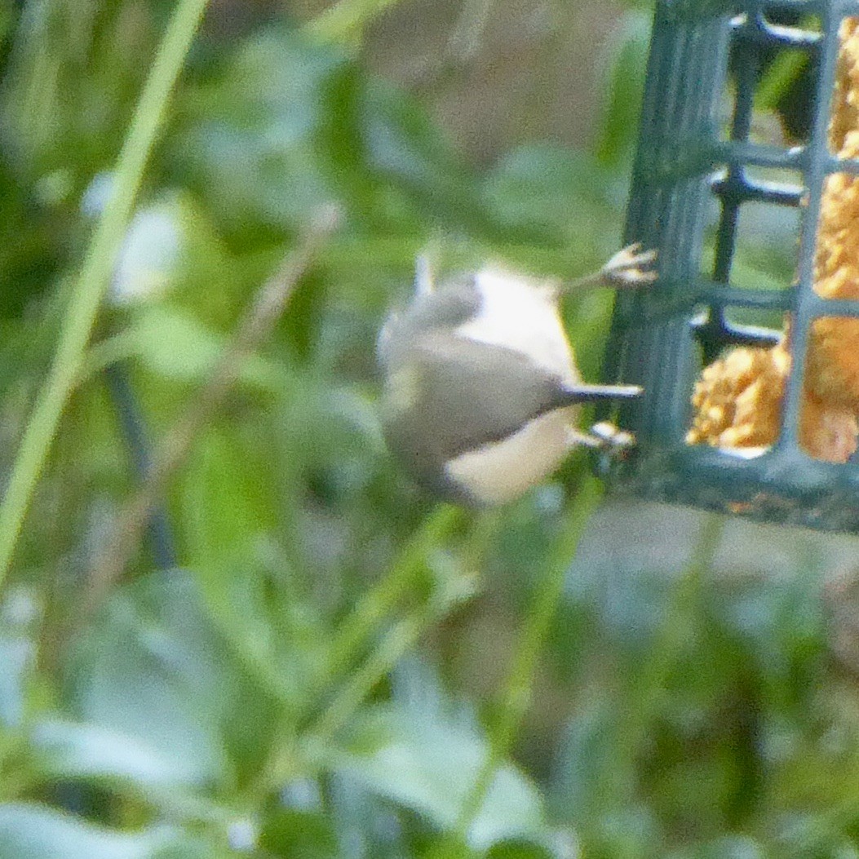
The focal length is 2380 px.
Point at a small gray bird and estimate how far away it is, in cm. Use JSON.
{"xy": [491, 379], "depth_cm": 52.3}
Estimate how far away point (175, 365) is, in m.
0.532
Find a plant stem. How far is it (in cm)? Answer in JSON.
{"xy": [528, 655], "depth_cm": 51.0}
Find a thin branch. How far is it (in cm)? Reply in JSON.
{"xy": [201, 414], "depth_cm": 50.8}
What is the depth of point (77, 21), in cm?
61.2
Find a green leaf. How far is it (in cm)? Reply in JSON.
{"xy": [152, 684], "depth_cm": 55.3}
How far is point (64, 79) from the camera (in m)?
0.620
